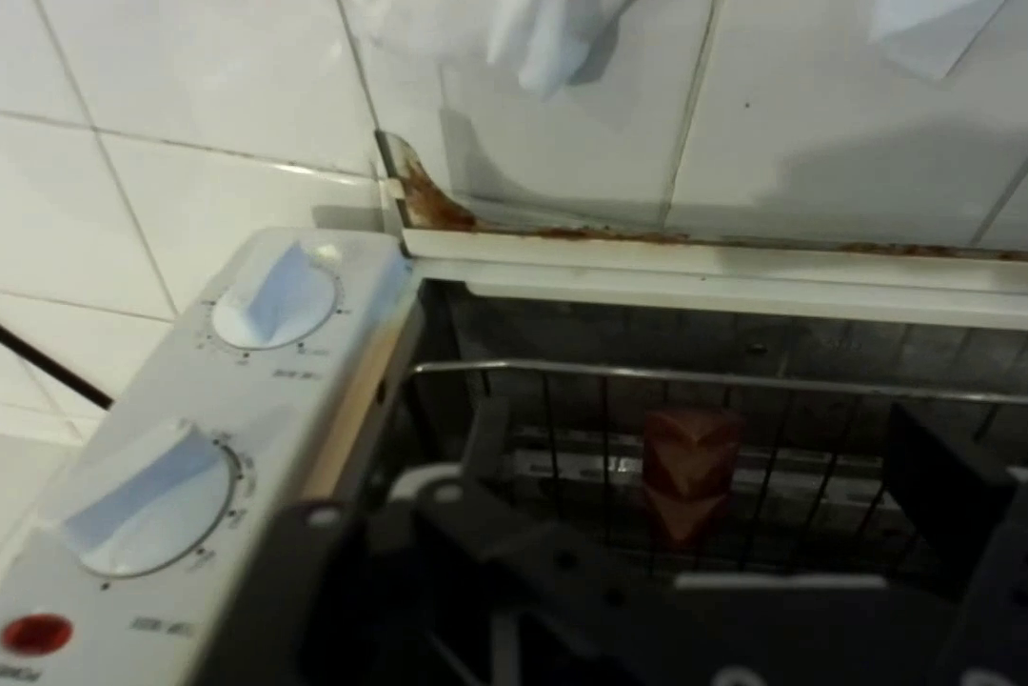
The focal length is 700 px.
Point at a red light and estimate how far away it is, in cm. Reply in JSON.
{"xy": [38, 635], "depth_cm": 16.1}
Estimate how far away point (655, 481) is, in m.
0.251
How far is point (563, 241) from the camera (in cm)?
24.0
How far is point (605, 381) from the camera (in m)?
0.233
